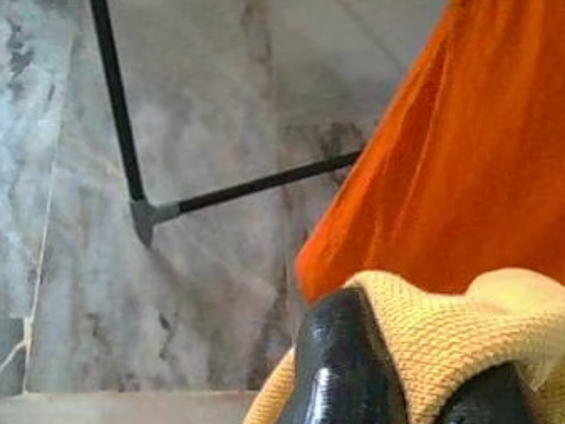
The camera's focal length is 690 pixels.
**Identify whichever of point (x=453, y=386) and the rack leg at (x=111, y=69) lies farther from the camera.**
rack leg at (x=111, y=69)

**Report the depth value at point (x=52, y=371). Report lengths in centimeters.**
79.0

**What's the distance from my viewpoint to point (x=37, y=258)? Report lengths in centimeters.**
87.2

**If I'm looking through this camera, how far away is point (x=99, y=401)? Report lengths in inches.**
30.6

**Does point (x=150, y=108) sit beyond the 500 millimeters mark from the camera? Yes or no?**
Yes

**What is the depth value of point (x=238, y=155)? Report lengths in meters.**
1.024

